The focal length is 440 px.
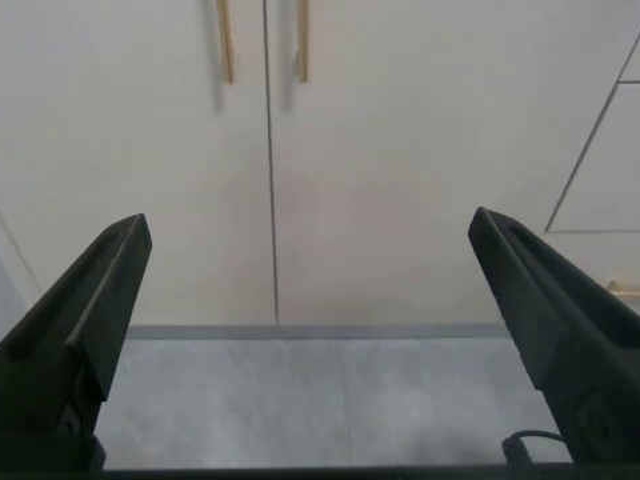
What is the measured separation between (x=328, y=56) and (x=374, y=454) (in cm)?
58.5

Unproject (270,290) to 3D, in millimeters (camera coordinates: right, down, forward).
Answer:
(-83, 80, 701)

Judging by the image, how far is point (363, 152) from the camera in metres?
0.56

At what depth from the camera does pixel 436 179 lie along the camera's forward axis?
59.3cm

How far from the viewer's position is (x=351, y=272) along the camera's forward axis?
27.26 inches

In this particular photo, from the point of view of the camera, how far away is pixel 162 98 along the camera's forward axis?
47.9 cm

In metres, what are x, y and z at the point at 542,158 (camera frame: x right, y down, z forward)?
(0.284, -0.106, 0.590)

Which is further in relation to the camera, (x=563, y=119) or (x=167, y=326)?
(x=167, y=326)

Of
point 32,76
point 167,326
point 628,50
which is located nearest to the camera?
point 32,76

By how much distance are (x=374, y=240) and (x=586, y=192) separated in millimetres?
294

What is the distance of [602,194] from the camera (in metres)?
0.64

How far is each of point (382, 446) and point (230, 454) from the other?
0.801ft

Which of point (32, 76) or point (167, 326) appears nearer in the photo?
point (32, 76)

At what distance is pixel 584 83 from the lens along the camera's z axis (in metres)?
0.53

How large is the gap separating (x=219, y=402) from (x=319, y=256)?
321 mm

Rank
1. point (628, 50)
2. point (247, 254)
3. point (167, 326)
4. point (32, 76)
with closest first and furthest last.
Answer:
point (32, 76), point (628, 50), point (247, 254), point (167, 326)

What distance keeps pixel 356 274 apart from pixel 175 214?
293 millimetres

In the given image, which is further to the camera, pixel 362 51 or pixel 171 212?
pixel 171 212

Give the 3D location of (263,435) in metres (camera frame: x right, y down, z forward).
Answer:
(-0.095, 0.321, 0.705)

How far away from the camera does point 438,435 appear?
0.72 m

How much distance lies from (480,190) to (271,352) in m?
0.47

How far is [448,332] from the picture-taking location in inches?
34.01

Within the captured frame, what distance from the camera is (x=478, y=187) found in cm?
60.9
